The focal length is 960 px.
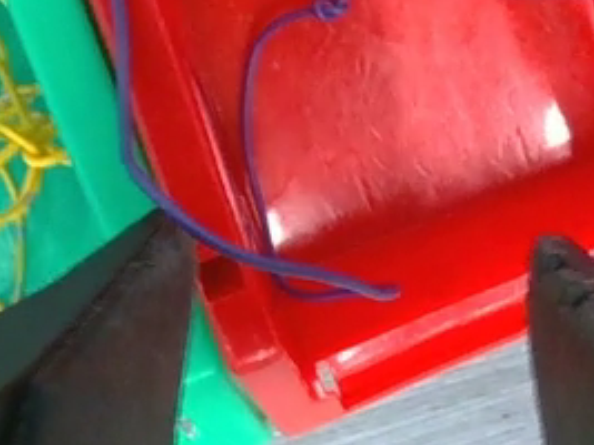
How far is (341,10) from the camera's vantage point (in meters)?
0.225

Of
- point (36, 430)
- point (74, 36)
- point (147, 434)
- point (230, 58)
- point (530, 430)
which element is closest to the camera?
point (36, 430)

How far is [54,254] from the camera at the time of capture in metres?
0.235

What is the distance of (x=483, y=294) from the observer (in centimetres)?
20.4

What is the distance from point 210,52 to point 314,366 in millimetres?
77

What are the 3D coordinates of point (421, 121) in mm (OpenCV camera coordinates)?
(31, -25, 235)

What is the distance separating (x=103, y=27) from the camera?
0.484 feet

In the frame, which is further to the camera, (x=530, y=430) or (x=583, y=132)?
(x=530, y=430)

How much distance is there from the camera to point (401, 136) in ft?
0.774

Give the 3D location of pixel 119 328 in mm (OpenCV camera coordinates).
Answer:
(-19, 11, 108)

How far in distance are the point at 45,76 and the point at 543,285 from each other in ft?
0.267

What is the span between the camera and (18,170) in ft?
0.747

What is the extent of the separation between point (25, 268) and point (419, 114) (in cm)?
10.1

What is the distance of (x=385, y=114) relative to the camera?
0.768 ft

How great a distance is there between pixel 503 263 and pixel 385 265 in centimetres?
2.9

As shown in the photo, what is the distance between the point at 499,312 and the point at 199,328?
0.072 m

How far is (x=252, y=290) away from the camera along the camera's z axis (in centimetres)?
16.2

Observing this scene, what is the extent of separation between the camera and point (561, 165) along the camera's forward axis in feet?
0.789

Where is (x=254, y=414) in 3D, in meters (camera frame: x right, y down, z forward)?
(-0.008, 0.038, 0.197)

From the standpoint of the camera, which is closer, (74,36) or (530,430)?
(74,36)

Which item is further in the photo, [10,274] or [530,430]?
[530,430]

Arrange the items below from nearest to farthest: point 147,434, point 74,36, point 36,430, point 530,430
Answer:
point 36,430 < point 147,434 < point 74,36 < point 530,430

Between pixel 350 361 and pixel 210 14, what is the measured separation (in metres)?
0.086
